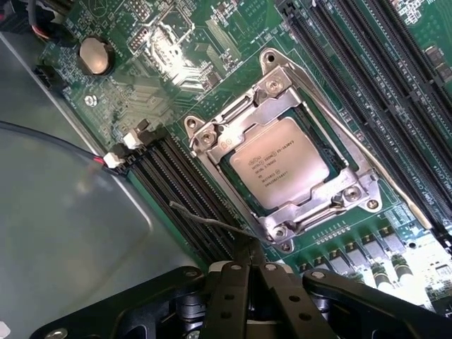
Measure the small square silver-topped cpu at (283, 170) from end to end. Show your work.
True span: about 4.5 cm
Edges: (257, 134), (304, 199)
Span in the image = sqrt((304 - 257)^2 + (199 - 134)^2) = 80 px
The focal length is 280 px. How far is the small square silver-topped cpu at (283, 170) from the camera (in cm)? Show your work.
Depth = focal length * true span / span in the image = 280 * 4.5 / 80 = 15.8 cm
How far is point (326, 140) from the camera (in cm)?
14.3
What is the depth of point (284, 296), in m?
0.087
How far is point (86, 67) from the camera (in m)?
0.167
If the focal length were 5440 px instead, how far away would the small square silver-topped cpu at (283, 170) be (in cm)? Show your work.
Depth = focal length * true span / span in the image = 5440 * 4.5 / 80 = 306.0 cm
